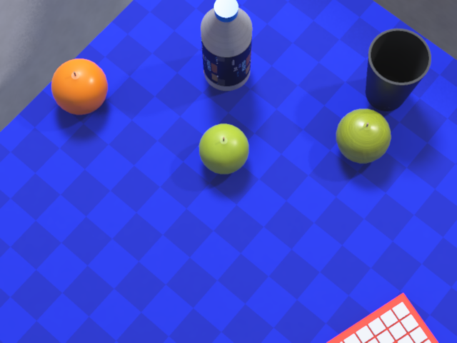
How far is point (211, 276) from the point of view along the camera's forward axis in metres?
1.18

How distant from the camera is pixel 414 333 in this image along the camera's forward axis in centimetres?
113.5

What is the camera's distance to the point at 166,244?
1.19 metres

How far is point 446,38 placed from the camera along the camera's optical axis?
176.4 centimetres

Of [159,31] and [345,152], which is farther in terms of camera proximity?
[159,31]

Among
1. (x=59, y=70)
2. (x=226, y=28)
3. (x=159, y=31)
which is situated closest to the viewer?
(x=226, y=28)

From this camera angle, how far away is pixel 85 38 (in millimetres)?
1909

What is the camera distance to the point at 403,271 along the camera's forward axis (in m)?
1.18

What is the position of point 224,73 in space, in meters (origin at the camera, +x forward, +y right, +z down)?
(1.216, -0.005, -0.133)

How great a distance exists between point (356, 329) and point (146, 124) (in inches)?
15.85

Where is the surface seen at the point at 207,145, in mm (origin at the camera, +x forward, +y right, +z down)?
(1180, -28, -35)

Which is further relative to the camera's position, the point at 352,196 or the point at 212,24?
the point at 352,196

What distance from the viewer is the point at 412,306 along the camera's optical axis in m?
1.15

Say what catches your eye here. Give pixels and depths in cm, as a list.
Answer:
- bottle (226,46): 114.8 cm

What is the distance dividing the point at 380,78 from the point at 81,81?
397mm

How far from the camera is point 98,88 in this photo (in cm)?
120.8

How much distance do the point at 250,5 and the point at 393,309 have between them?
490mm

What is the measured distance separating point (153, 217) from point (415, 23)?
2.769 feet
